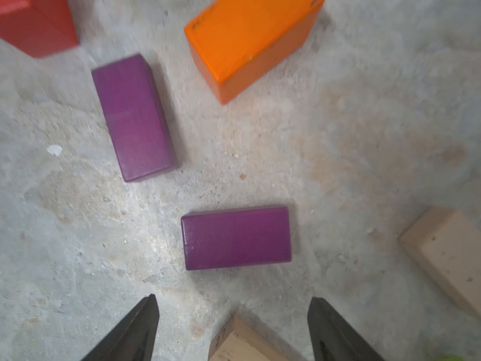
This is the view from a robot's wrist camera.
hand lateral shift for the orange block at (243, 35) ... 0.3 cm to the right
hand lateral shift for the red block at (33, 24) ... 10.1 cm to the left
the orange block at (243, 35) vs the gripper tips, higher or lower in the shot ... higher
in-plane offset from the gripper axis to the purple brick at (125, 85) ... 5.9 cm to the left; 8.4 cm up
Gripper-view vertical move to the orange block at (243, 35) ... up
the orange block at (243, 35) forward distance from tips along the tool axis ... 4.7 cm
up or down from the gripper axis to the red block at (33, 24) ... up
